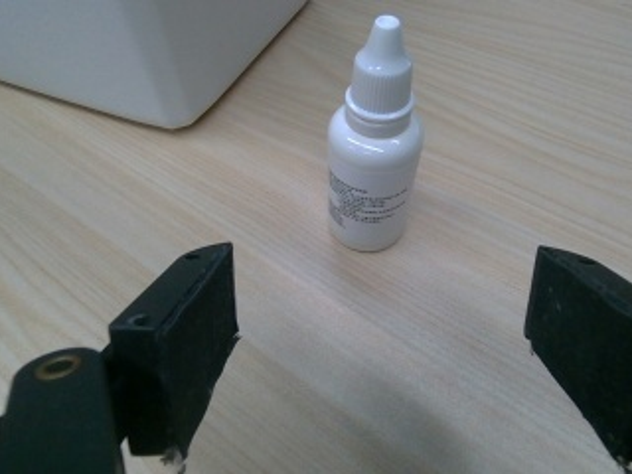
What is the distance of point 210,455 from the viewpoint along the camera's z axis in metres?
0.130

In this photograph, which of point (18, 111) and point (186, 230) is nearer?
point (186, 230)

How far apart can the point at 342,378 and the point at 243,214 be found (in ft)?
0.263

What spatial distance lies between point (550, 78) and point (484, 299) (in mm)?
155

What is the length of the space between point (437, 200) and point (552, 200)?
5.2 cm

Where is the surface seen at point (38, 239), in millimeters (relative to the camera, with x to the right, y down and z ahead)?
(-112, 1, 178)

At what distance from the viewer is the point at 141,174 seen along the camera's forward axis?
0.198m

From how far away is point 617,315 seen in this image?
68mm

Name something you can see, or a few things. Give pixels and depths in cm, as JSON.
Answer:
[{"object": "upright dropper bottle", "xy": [374, 149], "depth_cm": 13.1}]

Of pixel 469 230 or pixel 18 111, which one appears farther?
pixel 18 111

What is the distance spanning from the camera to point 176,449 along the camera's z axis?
0.231 ft

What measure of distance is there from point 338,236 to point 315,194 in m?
0.028

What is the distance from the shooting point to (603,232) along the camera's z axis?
17.5cm

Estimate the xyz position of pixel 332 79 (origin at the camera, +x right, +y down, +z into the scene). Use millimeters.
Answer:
(9, -87, 236)

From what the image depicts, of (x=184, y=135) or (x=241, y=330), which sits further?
(x=184, y=135)

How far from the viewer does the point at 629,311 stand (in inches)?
2.64

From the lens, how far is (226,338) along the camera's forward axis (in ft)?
0.305

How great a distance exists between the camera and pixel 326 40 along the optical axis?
0.849 feet
